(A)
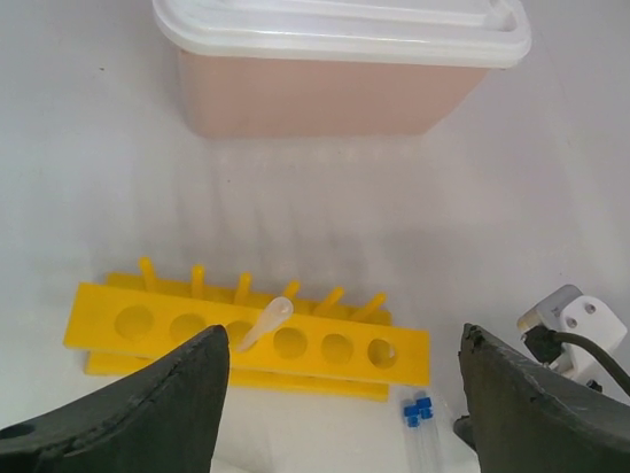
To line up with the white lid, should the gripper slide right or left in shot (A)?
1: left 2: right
2
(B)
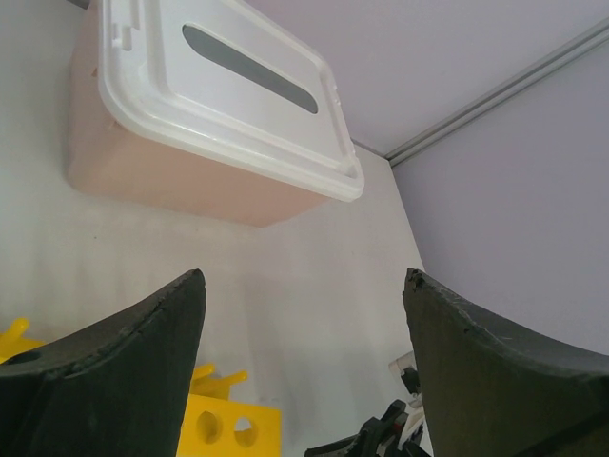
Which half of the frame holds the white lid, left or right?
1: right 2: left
2
